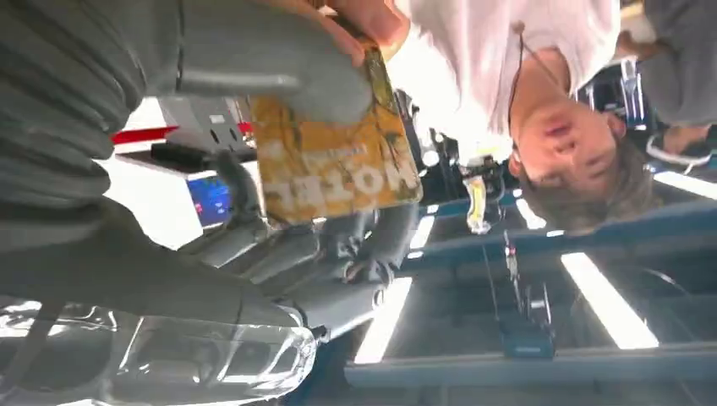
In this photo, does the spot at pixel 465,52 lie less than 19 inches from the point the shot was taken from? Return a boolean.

false

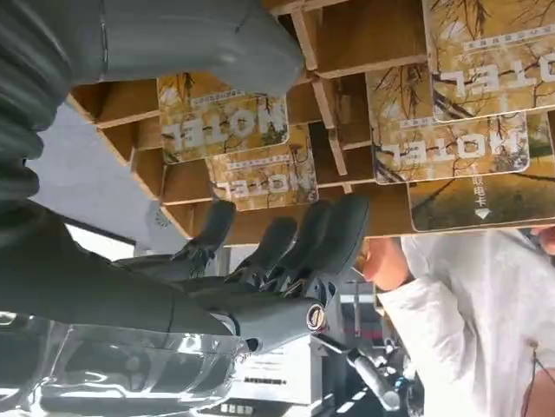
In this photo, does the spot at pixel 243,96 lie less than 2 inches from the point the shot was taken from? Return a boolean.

false

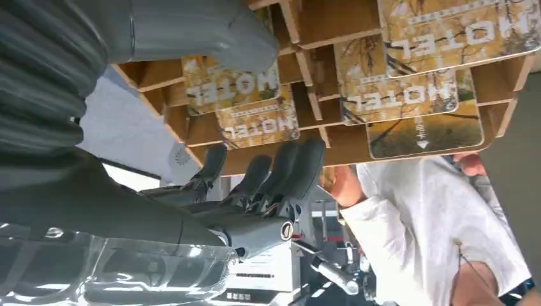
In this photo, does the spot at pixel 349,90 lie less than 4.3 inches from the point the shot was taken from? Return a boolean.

false

